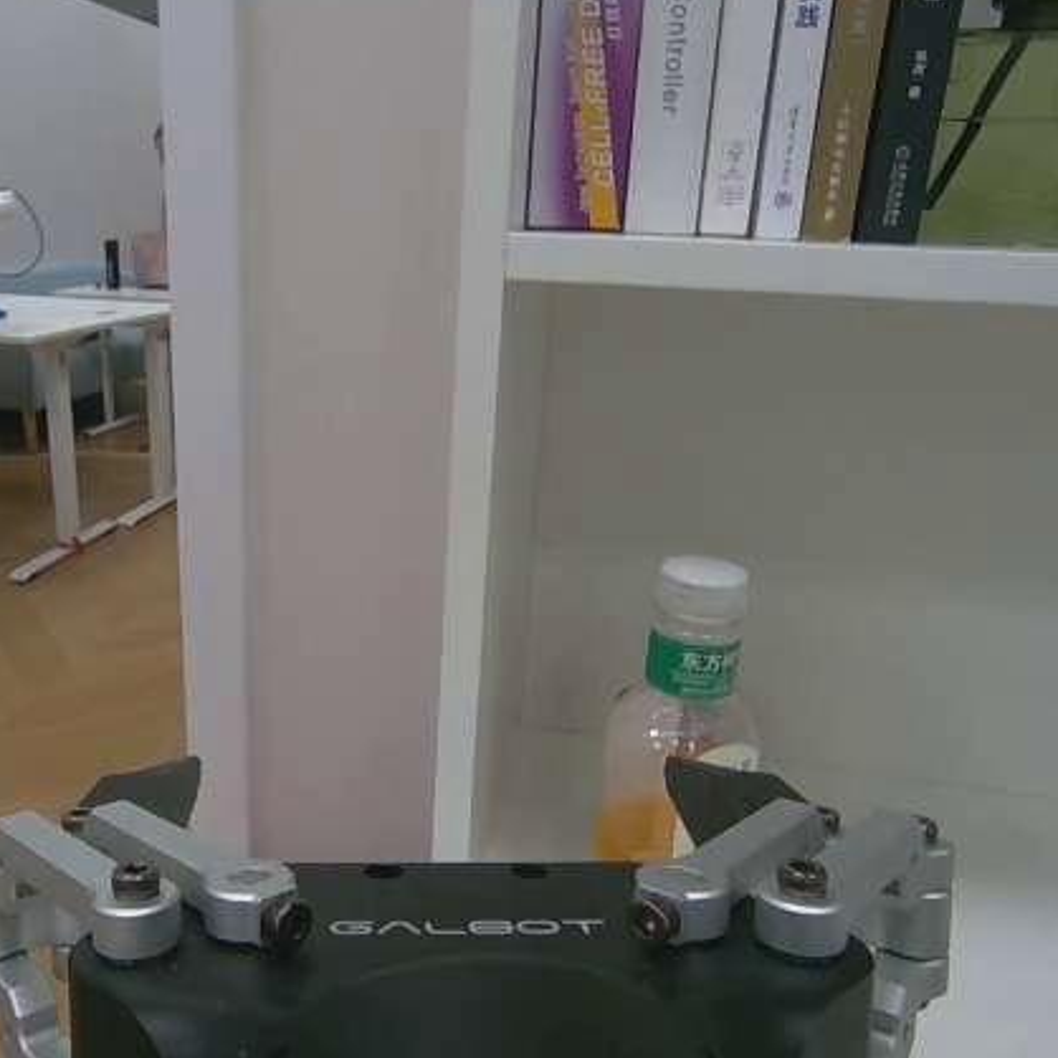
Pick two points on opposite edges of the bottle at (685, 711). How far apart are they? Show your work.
True span ~ 6.1 cm
Edge pixels: (613, 704), (747, 717)
Apparent span = sqrt((747 - 613)**2 + (717 - 704)**2) = 135 px
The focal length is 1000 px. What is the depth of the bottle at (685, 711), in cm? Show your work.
Depth = focal length * true span / apparent span = 1000 * 6.1 / 135 = 45.2 cm
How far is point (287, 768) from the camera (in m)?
0.801
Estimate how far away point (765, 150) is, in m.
0.405
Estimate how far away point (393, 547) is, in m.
0.719
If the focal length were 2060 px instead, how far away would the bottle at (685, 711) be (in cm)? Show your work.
Depth = focal length * true span / apparent span = 2060 * 6.1 / 135 = 93.1 cm
